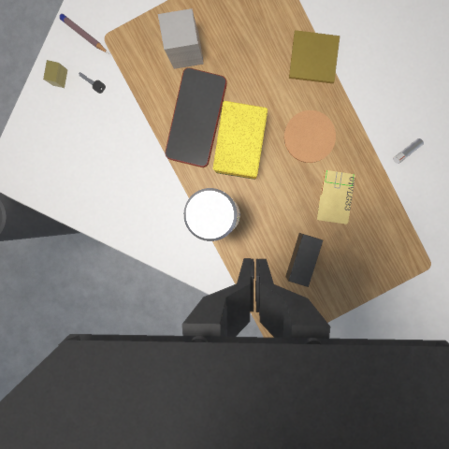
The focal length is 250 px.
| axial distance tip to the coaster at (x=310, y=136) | 31.2 cm |
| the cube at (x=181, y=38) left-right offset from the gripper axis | Left: 10.8 cm |
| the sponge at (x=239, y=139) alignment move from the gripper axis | Left: 2.3 cm and up: 9.3 cm |
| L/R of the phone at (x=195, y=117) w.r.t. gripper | Left |
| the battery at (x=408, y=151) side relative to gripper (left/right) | Right |
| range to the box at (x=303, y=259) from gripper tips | 26.9 cm |
